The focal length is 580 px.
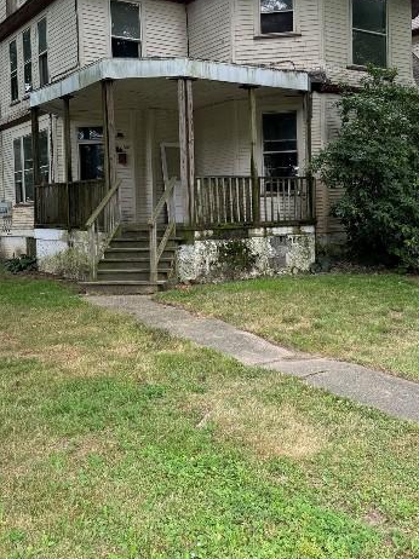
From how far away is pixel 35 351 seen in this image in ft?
19.3

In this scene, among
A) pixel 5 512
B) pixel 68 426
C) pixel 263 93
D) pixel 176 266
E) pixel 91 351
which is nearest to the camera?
pixel 5 512

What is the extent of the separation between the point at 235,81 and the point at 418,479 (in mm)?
8082

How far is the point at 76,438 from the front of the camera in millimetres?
3691

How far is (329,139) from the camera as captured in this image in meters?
12.1

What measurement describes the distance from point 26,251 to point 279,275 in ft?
25.7

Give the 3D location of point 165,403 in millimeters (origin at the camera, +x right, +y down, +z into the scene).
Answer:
(-311, 869, 4236)

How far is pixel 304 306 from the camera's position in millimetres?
7692

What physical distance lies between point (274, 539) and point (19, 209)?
14726 millimetres

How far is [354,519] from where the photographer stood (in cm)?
271

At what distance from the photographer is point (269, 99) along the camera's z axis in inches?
476

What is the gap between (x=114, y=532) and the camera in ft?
8.71

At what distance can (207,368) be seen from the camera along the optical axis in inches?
200

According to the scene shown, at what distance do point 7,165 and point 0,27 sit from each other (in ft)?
12.7

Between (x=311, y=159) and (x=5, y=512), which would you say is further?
(x=311, y=159)

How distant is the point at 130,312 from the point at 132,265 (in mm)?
2442

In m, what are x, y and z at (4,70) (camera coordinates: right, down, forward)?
(-5.99, -6.10, 16.44)

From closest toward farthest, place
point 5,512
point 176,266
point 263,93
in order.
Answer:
point 5,512
point 176,266
point 263,93

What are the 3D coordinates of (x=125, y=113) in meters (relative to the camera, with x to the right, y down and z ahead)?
(-1.94, -3.85, 13.04)

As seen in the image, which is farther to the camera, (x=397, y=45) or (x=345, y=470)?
(x=397, y=45)

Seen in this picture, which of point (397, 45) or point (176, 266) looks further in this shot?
point (397, 45)

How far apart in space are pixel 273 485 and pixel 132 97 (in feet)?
32.5

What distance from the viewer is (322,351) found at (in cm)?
567
